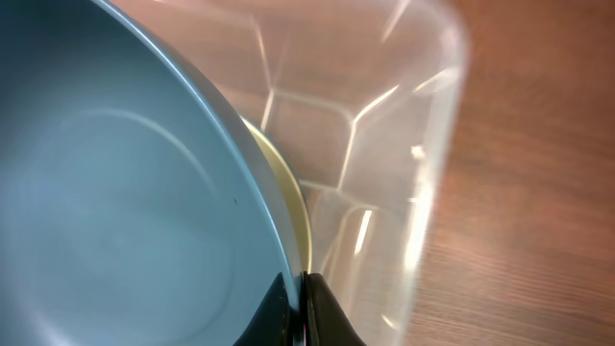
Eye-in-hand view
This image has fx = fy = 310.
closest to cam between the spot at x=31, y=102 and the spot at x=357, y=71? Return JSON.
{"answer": "spot at x=31, y=102"}
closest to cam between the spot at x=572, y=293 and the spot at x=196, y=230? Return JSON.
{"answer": "spot at x=196, y=230"}
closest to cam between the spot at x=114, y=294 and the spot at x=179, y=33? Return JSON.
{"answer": "spot at x=114, y=294"}
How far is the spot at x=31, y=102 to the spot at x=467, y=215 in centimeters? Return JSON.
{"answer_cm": 29.6}
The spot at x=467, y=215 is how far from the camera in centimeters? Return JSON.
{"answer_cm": 26.7}
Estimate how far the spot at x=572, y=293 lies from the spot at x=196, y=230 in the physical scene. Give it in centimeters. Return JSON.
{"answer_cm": 32.3}
